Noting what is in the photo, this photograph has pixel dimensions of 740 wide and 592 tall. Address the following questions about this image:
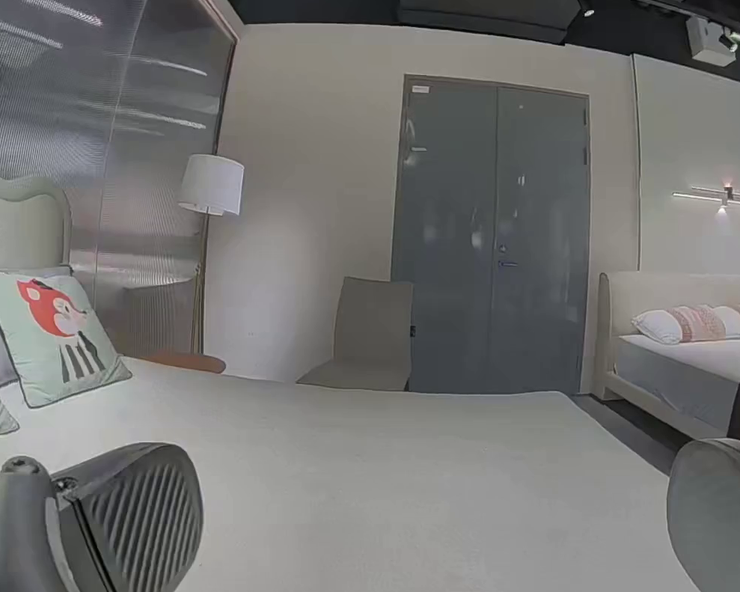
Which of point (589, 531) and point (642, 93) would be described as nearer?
point (589, 531)

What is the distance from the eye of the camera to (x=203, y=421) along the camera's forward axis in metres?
1.021

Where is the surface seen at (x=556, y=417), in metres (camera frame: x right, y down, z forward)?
(0.521, 0.366, 1.119)

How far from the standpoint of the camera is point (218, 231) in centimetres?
299.7

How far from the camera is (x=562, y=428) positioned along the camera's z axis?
104.2cm

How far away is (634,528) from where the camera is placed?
1.815 feet

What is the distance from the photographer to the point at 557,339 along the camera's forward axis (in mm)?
2896

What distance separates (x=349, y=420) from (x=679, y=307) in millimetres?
2581

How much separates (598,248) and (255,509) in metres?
2.935

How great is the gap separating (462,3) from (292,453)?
9.658ft

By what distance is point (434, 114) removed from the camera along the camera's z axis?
9.355ft

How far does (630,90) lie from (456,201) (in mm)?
1761

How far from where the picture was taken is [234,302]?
300.1cm

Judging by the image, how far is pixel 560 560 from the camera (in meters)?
0.514

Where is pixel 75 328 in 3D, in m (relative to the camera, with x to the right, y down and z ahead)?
(-0.891, 0.123, 1.104)

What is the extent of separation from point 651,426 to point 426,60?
9.818 feet

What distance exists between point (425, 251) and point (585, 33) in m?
2.275

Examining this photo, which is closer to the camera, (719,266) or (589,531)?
(589,531)

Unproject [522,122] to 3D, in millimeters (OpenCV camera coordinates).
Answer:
(1104, -1268, 2794)

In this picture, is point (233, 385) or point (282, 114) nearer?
point (233, 385)

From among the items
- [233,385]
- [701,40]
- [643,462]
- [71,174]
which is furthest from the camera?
[701,40]

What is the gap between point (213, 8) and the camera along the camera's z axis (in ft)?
7.971

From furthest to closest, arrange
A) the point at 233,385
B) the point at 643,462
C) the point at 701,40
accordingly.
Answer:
the point at 701,40
the point at 233,385
the point at 643,462
